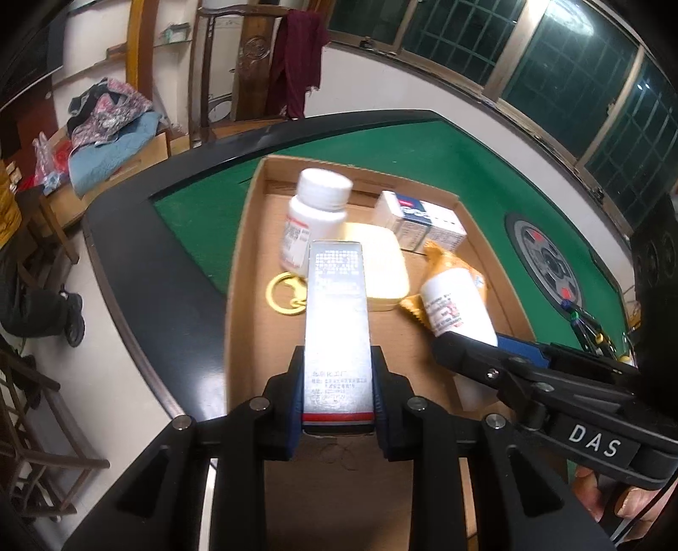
The estimated depth of pixel (x=461, y=92) from the camera is 99.3 centimetres.
The depth of pixel (x=326, y=431) is 8.8 centimetres.
In this image, the depth of pixel (x=427, y=420) is roughly 6.8 centimetres.
The front-to-back separation from pixel (x=387, y=410) back to pixel (x=445, y=121) is 56.2 centimetres.
The segment joining pixel (x=227, y=199) and pixel (x=461, y=92) has a length of 144.7 centimetres.
Pixel (x=427, y=420) and pixel (x=387, y=410) are 1.4 centimetres apart.
The camera sees pixel (x=196, y=231) at a depth of 18.1 centimetres.
Along the camera's viewing axis, pixel (x=227, y=199) is 21.0 centimetres out.
